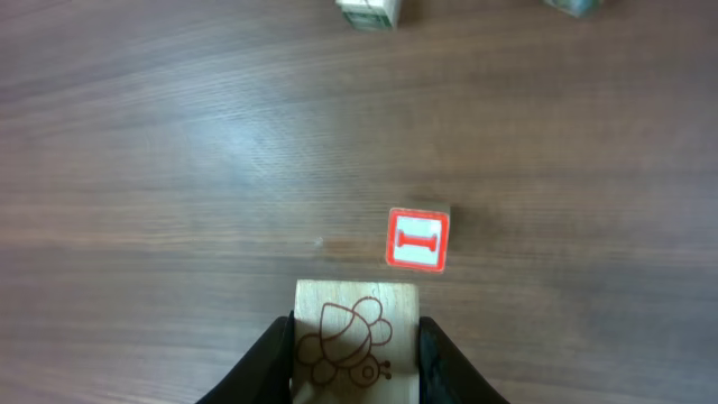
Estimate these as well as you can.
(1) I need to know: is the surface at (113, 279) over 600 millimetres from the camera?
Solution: No.
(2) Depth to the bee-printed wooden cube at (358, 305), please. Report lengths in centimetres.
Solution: Close to 9.0 centimetres.
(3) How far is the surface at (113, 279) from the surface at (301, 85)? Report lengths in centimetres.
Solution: Straight line: 23.7 centimetres.
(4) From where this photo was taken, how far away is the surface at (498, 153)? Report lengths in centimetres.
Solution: Maybe 23.1 centimetres.
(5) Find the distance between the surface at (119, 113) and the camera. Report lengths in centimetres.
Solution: It's 30.0 centimetres away.
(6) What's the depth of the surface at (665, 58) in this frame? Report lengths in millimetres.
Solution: It's roughly 205 millimetres from the lens.
